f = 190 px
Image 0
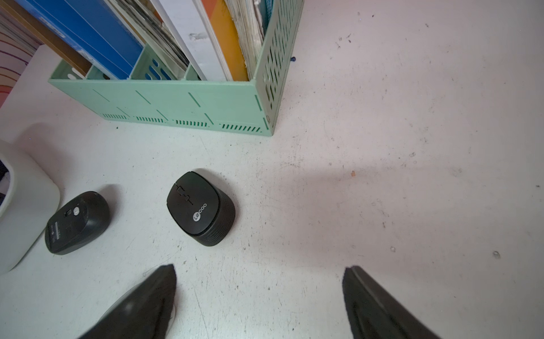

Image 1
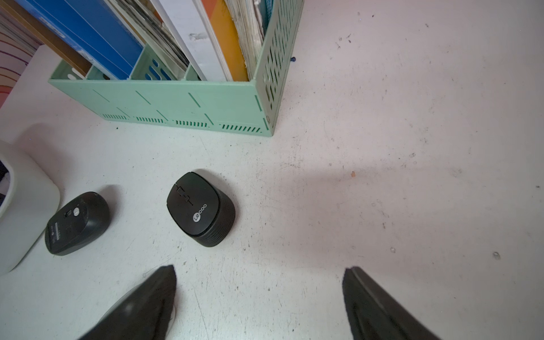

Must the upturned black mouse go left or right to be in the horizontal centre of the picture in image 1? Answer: right
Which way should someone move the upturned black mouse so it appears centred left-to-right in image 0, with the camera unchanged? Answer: right
